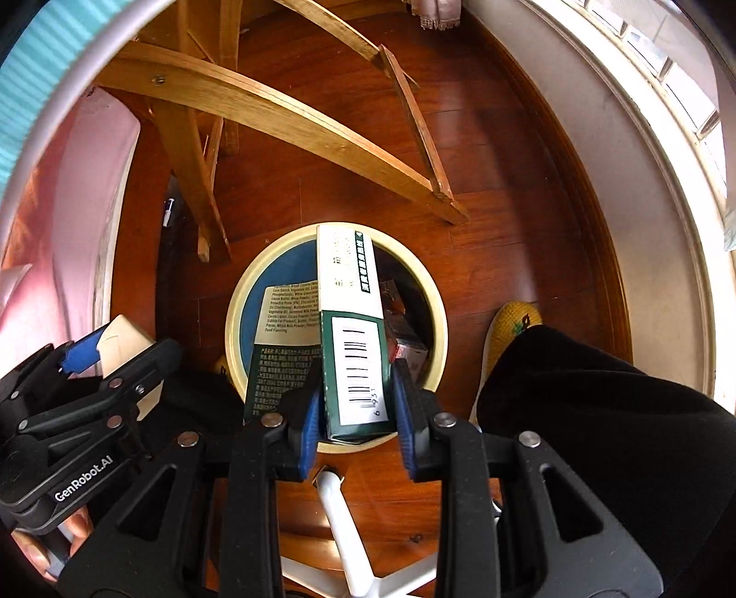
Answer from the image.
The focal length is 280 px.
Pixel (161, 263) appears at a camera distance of 26in.
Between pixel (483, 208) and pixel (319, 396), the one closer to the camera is pixel (319, 396).
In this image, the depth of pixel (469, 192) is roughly 21in.
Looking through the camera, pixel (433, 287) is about 11in away.
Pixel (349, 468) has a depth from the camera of 19in.
